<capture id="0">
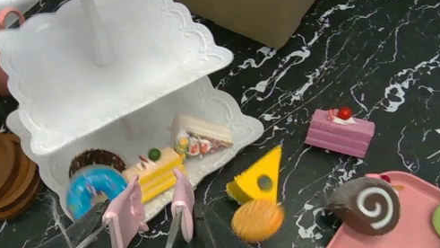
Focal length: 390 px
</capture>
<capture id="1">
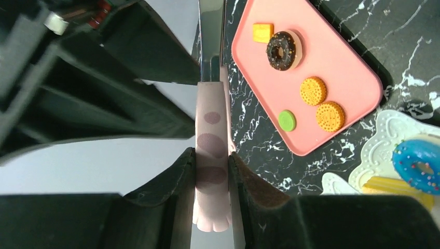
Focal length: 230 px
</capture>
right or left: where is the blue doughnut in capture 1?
right
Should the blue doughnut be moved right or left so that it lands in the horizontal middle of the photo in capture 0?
right
